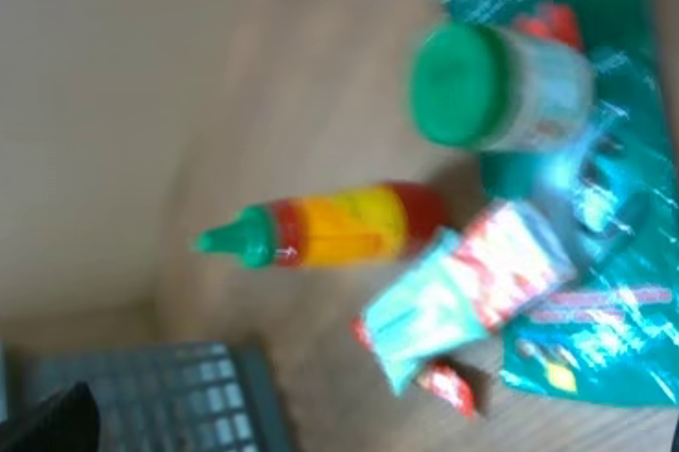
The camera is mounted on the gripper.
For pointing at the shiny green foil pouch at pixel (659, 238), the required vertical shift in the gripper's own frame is down.
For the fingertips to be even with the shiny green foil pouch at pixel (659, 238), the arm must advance 20 cm.
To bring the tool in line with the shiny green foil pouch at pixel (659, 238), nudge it right.
